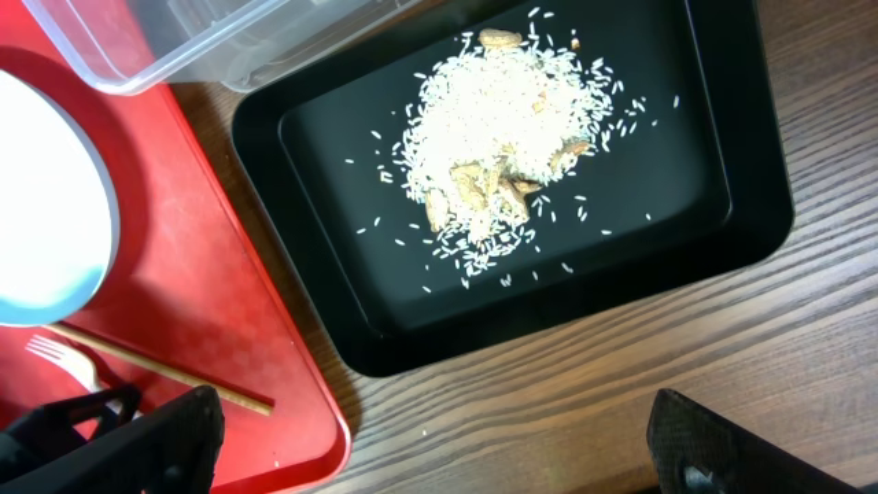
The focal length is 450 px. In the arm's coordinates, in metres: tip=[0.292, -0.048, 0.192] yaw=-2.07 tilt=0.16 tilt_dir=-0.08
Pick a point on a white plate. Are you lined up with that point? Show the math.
White plate: pixel (59, 207)
Spot straight below the gripper: (457, 215)
Error right in the picture ≈ -0.276 m
Error up in the picture ≈ 0.000 m
Picture right, in the arm's axes = (cos(yaw), sin(yaw)) = (cos(-2.07), sin(-2.07)) = (-0.479, -0.878)
Picture up, in the arm's axes = (-sin(yaw), cos(yaw)) = (0.878, -0.479)
Move = error right × picture right + error up × picture up = -0.276 × (-0.479, -0.878) + 0.000 × (0.878, -0.479) = (0.132, 0.242) m
New position = tip + move = (0.292, -0.048) + (0.132, 0.242) = (0.424, 0.194) m
Distance to move = √(0.132² + 0.242²) = 0.276 m
Lined up (within 0.02 m)? 0.276 ≥ 0.02, so no
